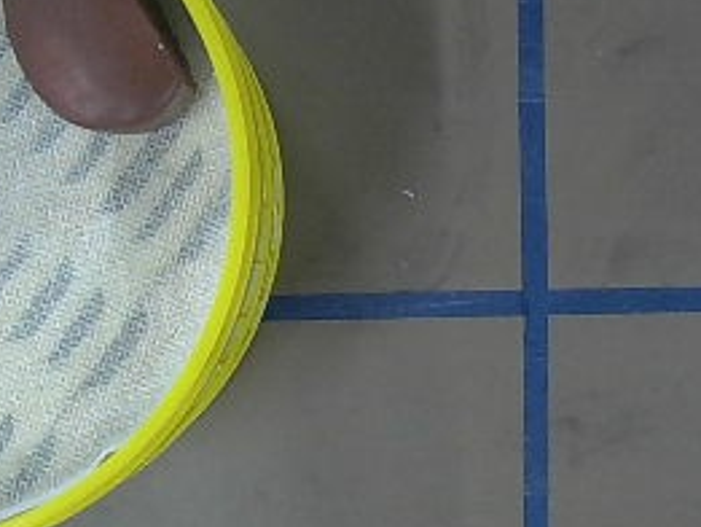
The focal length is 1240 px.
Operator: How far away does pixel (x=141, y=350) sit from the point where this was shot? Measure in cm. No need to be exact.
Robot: 39 cm, roughly.
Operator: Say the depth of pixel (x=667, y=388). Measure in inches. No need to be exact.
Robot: About 19 in from the camera.
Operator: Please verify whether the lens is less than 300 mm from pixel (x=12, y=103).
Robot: No
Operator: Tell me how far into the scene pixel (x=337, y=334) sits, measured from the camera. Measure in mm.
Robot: I'd say 473 mm.
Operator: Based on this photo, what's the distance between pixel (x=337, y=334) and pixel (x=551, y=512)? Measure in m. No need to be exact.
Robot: roughly 0.11 m
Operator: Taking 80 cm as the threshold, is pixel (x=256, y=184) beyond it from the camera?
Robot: No
